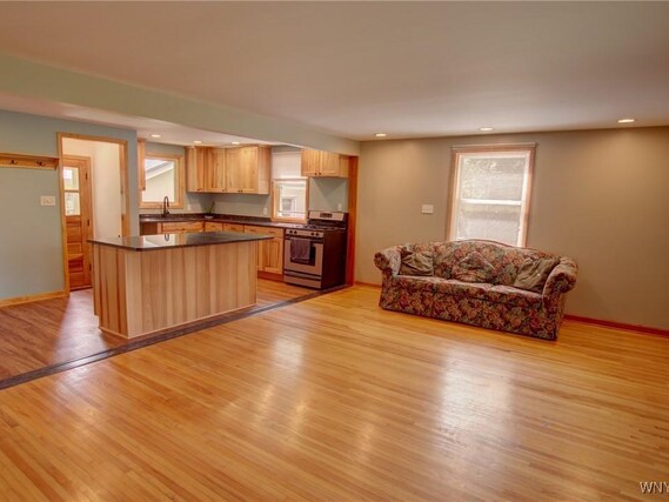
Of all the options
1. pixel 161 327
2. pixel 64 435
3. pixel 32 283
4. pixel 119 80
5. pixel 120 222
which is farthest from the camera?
pixel 120 222

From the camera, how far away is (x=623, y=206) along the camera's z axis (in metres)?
4.59

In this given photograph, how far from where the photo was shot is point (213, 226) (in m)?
7.48

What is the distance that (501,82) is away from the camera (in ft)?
9.64

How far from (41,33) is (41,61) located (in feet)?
1.93

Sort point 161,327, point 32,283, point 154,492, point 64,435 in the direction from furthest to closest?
point 32,283 > point 161,327 > point 64,435 > point 154,492

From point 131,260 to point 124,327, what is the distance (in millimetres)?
642

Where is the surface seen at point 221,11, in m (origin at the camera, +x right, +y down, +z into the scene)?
(-0.54, -1.14, 1.95)

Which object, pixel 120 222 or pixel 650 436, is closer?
pixel 650 436

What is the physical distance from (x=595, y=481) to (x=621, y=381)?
5.11 feet

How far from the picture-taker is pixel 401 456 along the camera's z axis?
2207 millimetres

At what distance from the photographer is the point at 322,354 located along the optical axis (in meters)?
3.60

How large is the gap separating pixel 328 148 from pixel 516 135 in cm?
241

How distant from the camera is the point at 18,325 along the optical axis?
4030 mm

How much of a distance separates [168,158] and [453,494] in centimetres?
703

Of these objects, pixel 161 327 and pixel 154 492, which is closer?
pixel 154 492

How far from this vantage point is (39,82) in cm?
281

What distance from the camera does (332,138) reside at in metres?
5.72

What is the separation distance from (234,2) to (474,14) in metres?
1.10

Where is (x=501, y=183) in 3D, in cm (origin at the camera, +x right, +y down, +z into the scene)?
(217, -87, 530)

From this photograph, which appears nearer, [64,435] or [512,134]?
[64,435]

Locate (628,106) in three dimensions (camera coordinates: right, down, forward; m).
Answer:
(2.53, -1.24, 3.52)

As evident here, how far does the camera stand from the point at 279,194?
7.34 meters
